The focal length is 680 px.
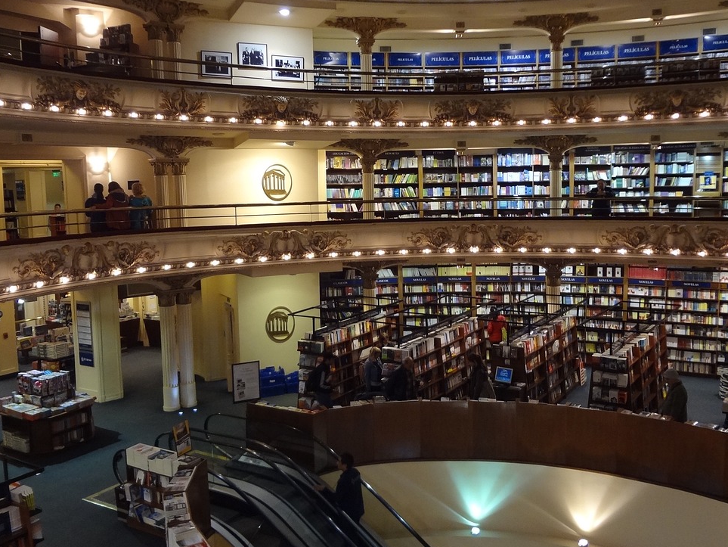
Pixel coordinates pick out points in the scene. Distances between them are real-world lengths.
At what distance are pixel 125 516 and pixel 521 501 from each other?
5.94 metres

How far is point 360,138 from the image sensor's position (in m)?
15.4

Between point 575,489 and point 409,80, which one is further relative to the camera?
point 409,80

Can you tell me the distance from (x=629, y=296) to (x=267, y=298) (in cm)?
844

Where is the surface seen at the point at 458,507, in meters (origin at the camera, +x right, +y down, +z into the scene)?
(1.53, 3.78, 11.04)

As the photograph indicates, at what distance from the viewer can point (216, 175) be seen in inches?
601

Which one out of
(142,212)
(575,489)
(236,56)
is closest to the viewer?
(575,489)

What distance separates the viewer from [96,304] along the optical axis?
13.8 metres

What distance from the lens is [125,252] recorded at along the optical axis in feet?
39.3

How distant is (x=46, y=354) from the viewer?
15.4 meters

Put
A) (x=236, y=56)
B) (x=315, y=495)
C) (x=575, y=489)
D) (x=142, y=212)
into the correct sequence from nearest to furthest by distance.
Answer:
(x=315, y=495) < (x=575, y=489) < (x=142, y=212) < (x=236, y=56)

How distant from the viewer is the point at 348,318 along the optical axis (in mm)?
13733

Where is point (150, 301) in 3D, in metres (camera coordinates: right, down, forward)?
(-6.08, 0.79, 19.40)

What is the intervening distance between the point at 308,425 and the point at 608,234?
761cm

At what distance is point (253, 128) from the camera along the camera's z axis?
44.6 feet

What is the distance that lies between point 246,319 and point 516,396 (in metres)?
6.29

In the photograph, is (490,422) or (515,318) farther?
(515,318)

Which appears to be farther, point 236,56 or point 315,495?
point 236,56

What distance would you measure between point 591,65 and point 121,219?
11.4 metres

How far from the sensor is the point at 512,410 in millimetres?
10872

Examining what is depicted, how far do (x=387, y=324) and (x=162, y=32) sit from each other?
7637mm

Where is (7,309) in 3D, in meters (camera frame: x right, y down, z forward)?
(-8.01, 0.79, 15.37)

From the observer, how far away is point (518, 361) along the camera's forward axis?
40.4 feet
